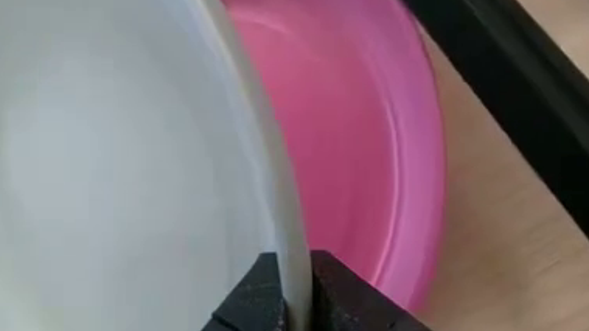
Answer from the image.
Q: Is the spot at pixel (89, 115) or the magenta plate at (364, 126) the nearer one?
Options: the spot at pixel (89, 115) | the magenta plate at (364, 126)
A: the spot at pixel (89, 115)
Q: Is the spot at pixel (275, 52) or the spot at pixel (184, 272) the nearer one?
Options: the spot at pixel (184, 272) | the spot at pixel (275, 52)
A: the spot at pixel (184, 272)
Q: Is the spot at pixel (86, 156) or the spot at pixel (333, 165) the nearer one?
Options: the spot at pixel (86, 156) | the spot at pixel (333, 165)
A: the spot at pixel (86, 156)
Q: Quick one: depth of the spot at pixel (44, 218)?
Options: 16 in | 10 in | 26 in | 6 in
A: 6 in
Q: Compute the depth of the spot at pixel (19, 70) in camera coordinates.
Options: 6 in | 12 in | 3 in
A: 6 in
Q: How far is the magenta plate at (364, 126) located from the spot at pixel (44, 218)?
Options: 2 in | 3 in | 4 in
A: 4 in
